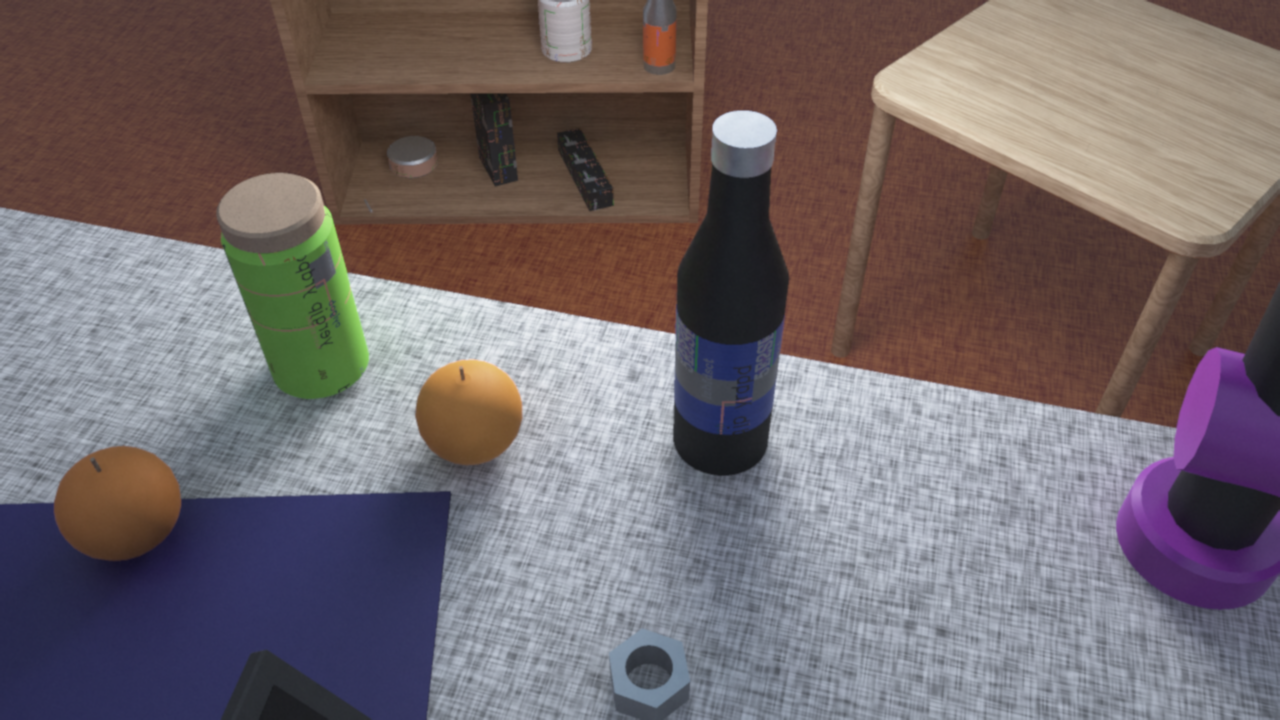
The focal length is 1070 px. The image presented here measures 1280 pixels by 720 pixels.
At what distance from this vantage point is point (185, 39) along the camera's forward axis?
2234 mm

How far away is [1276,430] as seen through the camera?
51.0 centimetres

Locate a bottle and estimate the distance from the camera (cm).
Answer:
(730,307), 55.2 cm

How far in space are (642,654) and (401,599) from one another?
0.456ft

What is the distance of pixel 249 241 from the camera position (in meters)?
0.598

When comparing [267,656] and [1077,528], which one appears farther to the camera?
[1077,528]

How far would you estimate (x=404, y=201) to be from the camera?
1.836 metres

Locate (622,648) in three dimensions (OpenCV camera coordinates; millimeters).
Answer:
(-9, 149, 554)

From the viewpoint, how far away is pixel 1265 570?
0.567 meters

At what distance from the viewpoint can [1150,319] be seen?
1171mm

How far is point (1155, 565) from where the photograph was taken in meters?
0.587

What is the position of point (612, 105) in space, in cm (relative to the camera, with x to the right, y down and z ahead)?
(-4.9, -45.1, 189.9)

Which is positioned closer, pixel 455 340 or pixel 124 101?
pixel 455 340

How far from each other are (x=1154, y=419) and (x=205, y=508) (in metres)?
1.320

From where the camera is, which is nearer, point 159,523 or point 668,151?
point 159,523

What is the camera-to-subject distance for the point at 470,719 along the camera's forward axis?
1.802ft

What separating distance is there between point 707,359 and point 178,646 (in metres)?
0.323

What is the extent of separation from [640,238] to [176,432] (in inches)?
46.25
